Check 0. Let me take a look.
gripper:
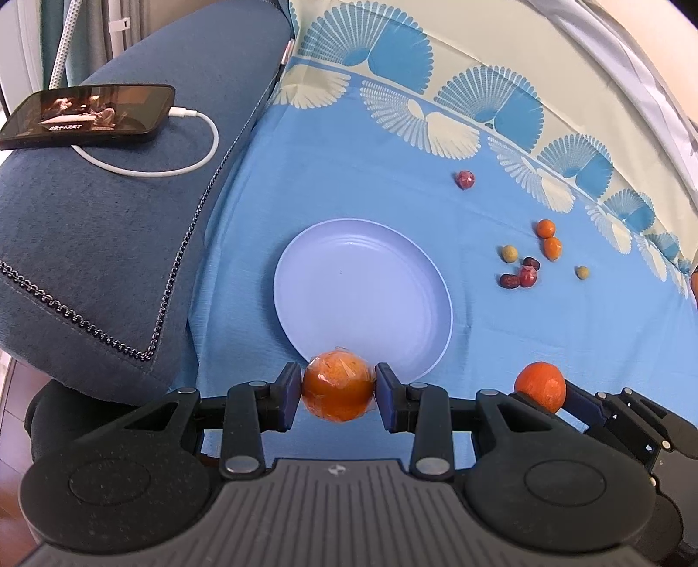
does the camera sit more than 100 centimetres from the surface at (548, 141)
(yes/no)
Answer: no
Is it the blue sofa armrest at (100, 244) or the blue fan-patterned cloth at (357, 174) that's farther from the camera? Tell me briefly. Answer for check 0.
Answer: Probably the blue fan-patterned cloth.
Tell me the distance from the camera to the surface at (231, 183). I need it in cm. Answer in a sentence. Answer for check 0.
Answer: It's about 36.0 centimetres away.
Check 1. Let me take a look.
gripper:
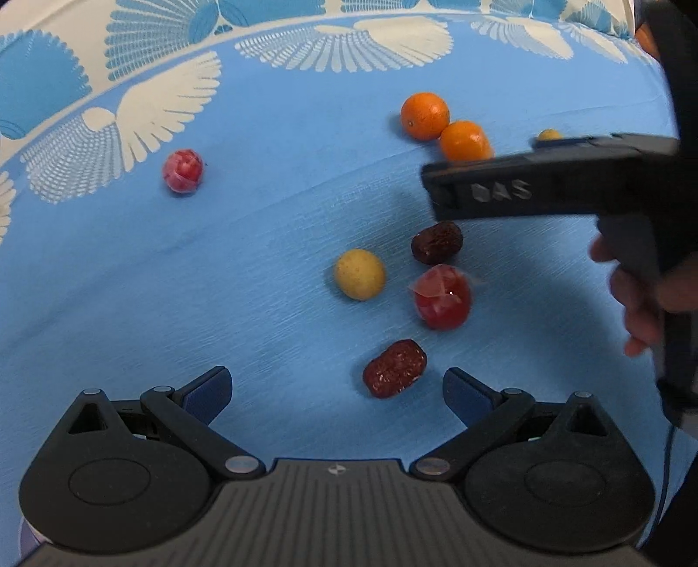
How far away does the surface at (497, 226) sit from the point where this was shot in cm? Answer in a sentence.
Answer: The surface at (497, 226) sits about 18.6 centimetres away.
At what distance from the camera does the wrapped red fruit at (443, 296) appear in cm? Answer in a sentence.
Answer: Its depth is about 15.0 centimetres.
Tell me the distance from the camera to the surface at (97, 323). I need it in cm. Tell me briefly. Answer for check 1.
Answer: Estimated at 17.0 centimetres.
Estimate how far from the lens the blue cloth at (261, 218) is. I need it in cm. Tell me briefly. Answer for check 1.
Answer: Roughly 19.4 centimetres from the viewpoint.
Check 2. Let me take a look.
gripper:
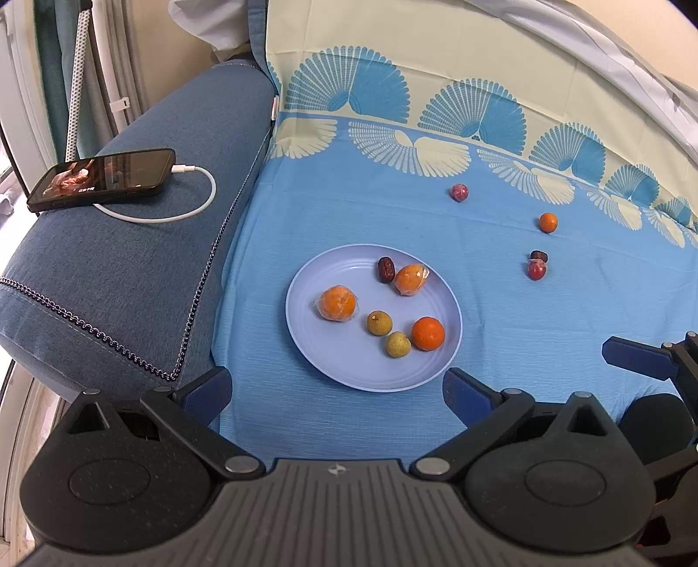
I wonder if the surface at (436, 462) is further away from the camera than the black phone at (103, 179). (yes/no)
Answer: no
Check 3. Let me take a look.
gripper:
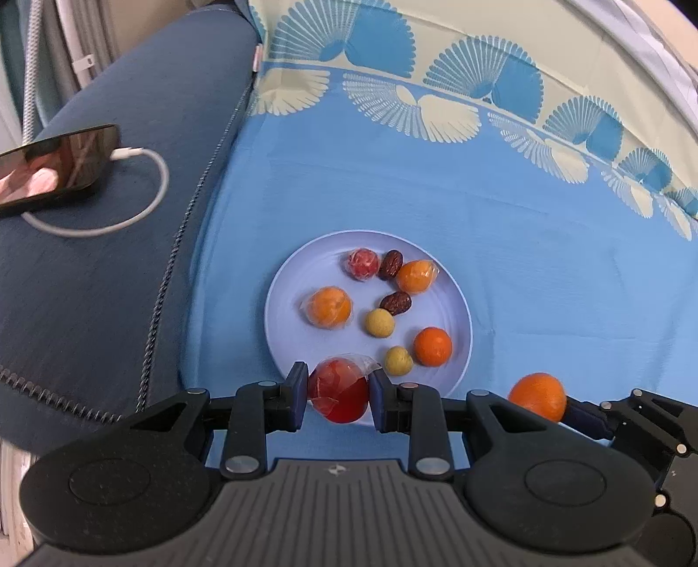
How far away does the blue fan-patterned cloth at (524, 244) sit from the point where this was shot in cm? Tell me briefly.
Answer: 39.4 centimetres from the camera.
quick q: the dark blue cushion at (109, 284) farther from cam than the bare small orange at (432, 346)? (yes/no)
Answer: no
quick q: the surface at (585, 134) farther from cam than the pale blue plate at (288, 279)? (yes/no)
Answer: yes
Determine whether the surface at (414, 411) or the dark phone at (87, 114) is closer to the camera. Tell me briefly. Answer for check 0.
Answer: The surface at (414, 411), it seems.
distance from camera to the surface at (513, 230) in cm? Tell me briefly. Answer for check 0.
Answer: Looks like 49.1 centimetres.
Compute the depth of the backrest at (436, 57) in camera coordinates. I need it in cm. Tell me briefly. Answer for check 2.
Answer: Maybe 52.0 centimetres.
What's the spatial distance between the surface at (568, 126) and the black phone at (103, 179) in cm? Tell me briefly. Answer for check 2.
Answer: approx 90.6 centimetres
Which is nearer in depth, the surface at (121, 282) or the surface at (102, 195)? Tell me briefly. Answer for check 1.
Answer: The surface at (121, 282).
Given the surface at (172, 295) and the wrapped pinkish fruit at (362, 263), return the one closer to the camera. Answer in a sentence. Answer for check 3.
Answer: The surface at (172, 295) is closer.
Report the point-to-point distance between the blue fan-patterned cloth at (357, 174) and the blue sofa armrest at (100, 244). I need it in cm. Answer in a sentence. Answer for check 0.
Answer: The distance is about 36.2 centimetres.
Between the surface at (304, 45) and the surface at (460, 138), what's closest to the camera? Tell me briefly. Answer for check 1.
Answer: The surface at (460, 138), by the look of it.
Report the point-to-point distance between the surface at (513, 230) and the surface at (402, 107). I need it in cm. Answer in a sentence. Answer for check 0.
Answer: I'd say 32.0 centimetres.
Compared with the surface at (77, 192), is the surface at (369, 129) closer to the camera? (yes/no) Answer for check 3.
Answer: no
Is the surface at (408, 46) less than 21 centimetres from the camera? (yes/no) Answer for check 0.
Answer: no
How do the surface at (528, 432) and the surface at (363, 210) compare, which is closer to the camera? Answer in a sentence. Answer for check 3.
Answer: The surface at (528, 432) is in front.
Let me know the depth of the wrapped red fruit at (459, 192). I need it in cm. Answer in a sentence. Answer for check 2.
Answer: Its depth is about 51.6 centimetres.
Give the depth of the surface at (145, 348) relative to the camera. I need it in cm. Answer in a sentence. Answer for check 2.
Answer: Its depth is about 21.8 centimetres.
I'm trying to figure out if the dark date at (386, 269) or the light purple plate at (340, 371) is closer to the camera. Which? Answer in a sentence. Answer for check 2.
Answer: The light purple plate is in front.
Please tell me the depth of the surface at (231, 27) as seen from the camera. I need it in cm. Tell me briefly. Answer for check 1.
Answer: Close to 26.8 centimetres.
